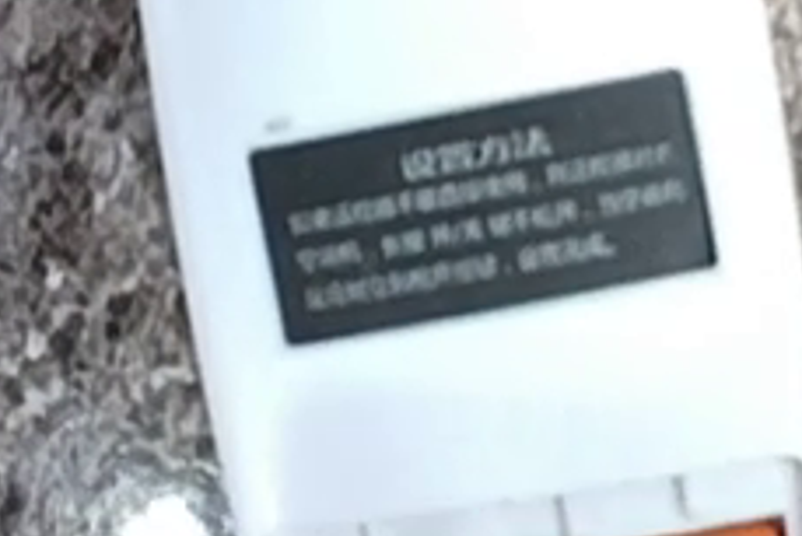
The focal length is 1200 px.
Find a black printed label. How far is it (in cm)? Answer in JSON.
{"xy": [569, 194], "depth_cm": 9.8}
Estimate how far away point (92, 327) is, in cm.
11.6
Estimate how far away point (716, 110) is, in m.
0.099
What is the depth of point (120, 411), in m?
0.116
